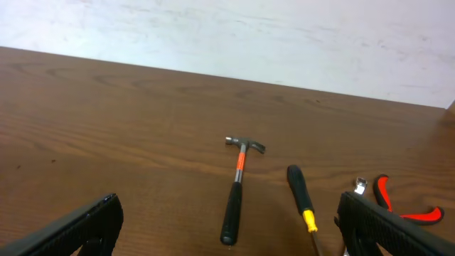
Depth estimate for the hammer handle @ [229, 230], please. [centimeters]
24.9 centimeters.
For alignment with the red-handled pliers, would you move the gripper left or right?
Right.
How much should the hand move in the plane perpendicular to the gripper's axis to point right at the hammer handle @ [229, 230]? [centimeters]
Right: 0.4 centimeters and down: 13.4 centimeters.
